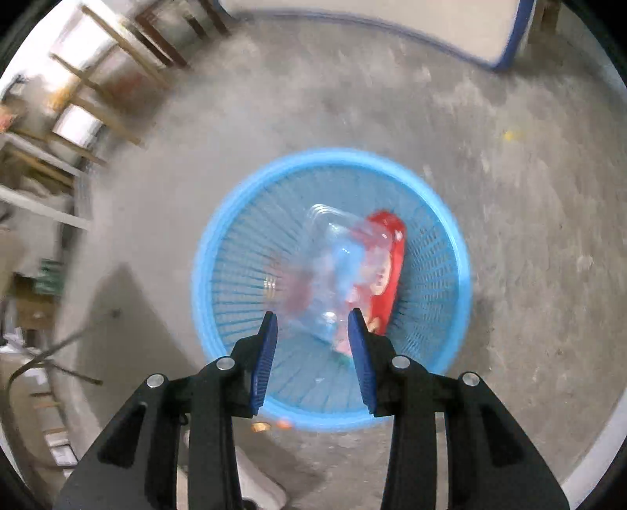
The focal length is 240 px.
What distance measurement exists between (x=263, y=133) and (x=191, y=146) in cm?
24.6

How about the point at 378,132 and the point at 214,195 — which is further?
the point at 214,195

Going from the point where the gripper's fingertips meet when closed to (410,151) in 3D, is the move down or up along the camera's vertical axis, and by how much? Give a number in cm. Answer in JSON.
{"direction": "up", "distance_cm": 25.4}

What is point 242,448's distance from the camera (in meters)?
0.399

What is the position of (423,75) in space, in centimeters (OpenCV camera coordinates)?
(29.4, -48.4, 44.3)

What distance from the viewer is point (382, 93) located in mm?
461

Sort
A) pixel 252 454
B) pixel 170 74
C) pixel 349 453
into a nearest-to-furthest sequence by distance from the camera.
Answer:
1. pixel 349 453
2. pixel 252 454
3. pixel 170 74

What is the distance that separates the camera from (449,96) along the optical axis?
0.416 metres

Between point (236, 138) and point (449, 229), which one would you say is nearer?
point (449, 229)

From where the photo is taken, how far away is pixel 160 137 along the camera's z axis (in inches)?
25.58

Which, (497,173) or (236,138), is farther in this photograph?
(236,138)

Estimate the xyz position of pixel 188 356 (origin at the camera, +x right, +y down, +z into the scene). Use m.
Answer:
(-0.285, 0.226, 0.472)

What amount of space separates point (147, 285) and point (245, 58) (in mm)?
835

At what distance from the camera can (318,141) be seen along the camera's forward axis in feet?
1.560

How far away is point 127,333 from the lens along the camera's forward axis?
0.544 metres

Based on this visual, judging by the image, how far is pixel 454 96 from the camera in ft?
1.352

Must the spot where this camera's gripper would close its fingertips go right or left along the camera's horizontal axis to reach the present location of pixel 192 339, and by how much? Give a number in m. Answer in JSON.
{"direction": "left", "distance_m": 0.270}

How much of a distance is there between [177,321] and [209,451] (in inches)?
21.67

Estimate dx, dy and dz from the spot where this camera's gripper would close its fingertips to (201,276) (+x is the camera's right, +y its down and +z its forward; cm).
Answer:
(-11.6, -1.9, 10.3)

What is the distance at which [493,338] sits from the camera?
12.64 inches

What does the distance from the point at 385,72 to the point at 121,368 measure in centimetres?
117.1

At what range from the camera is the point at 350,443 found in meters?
0.352

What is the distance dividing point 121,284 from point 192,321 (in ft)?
1.152

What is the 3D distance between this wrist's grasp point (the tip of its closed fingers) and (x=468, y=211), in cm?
39.9

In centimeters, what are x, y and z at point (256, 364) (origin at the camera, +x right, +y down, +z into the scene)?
(-2.0, 3.8, 8.0)

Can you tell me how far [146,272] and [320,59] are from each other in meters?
0.791

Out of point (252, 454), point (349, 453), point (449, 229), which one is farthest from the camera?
point (252, 454)
